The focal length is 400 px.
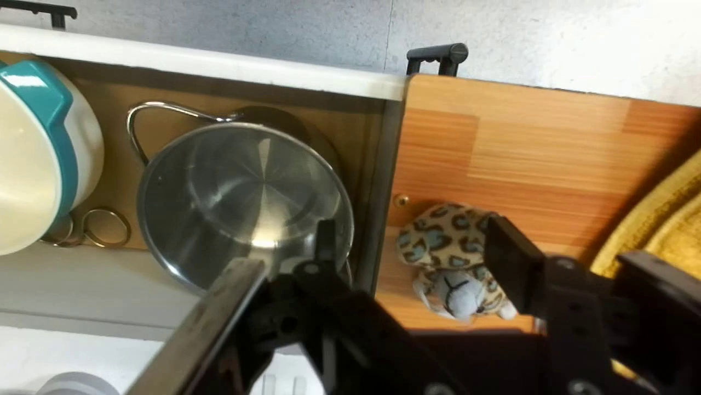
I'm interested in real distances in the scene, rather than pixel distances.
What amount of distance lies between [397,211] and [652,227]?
0.406 feet

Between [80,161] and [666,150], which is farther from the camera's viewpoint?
[80,161]

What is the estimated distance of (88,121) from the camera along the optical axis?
0.270 meters

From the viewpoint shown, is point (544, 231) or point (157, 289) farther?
point (157, 289)

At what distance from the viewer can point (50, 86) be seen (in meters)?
0.230

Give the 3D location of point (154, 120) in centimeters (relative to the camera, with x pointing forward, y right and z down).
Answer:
(27.8, -13.5, -5.3)

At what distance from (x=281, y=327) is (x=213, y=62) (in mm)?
139

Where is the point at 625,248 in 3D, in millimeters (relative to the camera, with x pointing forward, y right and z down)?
(199, 137, 25)

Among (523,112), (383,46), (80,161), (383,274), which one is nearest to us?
(523,112)

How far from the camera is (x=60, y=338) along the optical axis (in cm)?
22.8

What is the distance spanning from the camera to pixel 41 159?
246 millimetres

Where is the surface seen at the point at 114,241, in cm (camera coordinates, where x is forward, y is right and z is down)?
(31.2, -18.3, 3.4)

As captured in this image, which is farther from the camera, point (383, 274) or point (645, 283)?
point (383, 274)

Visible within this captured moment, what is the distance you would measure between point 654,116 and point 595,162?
3.2 centimetres

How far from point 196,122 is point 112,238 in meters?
0.119

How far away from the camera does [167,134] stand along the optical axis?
0.927ft

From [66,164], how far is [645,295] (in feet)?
0.956

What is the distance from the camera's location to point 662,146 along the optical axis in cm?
19.2

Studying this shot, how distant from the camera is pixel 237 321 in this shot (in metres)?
0.094

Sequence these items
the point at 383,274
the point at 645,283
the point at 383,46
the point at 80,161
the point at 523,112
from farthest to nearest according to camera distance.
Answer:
the point at 383,46, the point at 80,161, the point at 383,274, the point at 523,112, the point at 645,283

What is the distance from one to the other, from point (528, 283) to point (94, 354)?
238 millimetres

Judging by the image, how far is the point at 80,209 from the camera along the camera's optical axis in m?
0.305

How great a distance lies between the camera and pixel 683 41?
2.393ft
